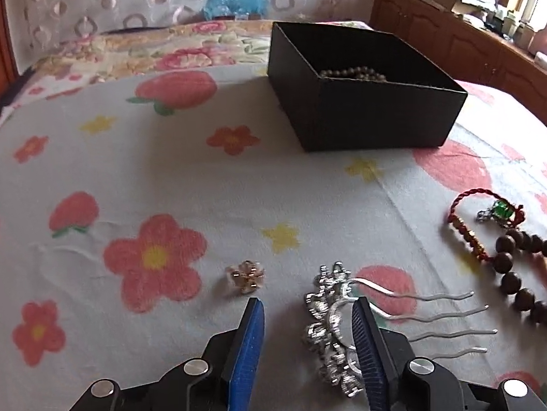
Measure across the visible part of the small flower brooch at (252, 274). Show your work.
Physical span: about 1.7 cm
Opposite edges: (231, 283), (264, 270)
Apparent span = sqrt((264 - 231)^2 + (283 - 270)^2) = 35 px
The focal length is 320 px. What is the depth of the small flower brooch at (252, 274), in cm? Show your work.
Depth = focal length * physical span / apparent span = 320 * 1.7 / 35 = 15.5 cm
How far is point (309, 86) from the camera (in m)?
0.185
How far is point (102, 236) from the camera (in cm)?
14.7
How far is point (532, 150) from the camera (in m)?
0.302
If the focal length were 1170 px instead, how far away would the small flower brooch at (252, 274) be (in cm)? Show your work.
Depth = focal length * physical span / apparent span = 1170 * 1.7 / 35 = 56.8 cm
